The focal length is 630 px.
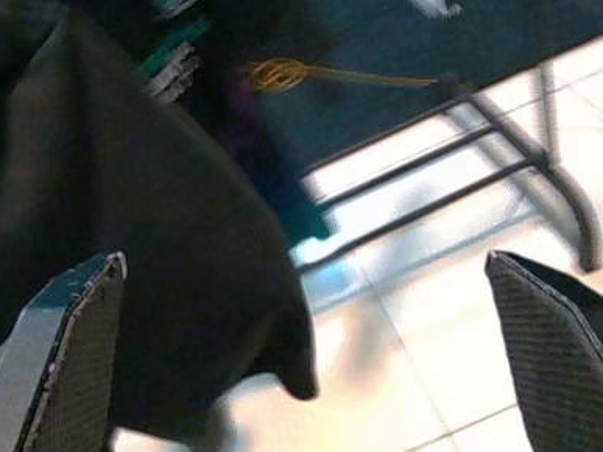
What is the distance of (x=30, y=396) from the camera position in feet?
0.245

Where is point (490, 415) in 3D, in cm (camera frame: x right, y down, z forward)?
(24.6, 24.7, 87.0)

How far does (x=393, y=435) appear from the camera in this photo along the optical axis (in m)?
0.883

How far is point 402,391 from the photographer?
0.920m

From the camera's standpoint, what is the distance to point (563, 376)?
9.3 cm

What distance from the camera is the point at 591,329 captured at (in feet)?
0.295

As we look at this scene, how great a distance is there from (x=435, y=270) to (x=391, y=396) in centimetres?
22.7

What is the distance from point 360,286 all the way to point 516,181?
0.332 m

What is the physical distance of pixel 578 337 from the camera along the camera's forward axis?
3.55 inches

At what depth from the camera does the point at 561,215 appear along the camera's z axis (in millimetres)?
1042

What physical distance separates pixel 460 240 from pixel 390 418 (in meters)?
0.327

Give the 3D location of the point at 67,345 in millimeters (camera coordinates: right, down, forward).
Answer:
(-31, 16, 83)

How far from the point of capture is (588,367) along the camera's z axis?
8.7cm

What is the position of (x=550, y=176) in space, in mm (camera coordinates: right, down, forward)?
(373, -76, 979)

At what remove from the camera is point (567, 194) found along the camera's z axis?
959 millimetres
